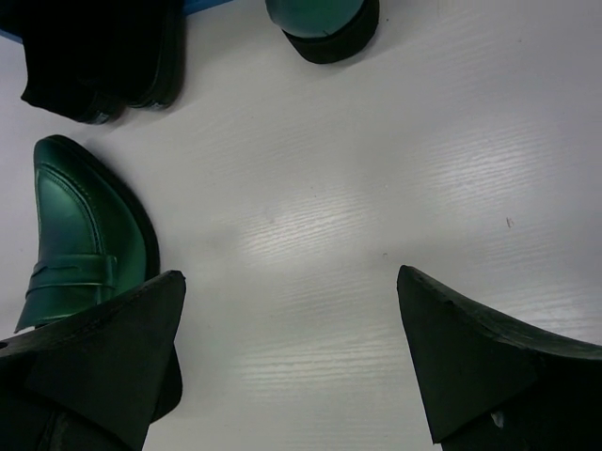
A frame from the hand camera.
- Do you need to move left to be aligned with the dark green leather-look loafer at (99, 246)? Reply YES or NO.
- YES
